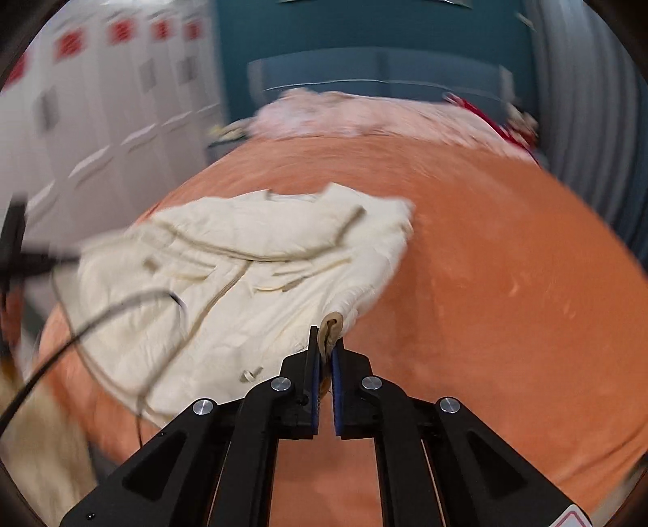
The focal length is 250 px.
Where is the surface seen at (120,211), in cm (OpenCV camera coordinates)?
(-120.4, -35.9, 106.7)

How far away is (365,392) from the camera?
0.263 feet

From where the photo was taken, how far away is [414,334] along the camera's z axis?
29.7 cm

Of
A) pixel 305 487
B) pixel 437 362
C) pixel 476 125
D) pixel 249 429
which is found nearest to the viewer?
pixel 249 429

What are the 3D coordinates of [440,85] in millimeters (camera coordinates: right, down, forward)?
(801, -1316, 1272)

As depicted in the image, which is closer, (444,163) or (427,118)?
(444,163)

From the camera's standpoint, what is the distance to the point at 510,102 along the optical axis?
3.802 feet

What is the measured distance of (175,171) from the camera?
4.847 ft

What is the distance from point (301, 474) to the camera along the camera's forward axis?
0.180 meters

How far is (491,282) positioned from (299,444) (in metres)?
0.362

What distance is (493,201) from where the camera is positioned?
0.576 m

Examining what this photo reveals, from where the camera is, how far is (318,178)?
73.5 cm

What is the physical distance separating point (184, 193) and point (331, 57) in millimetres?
1487

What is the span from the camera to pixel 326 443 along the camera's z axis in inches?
8.06

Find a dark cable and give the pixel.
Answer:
(101,320)

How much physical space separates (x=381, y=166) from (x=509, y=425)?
812mm

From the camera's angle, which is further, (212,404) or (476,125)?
(476,125)

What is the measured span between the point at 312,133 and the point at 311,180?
29.26 inches
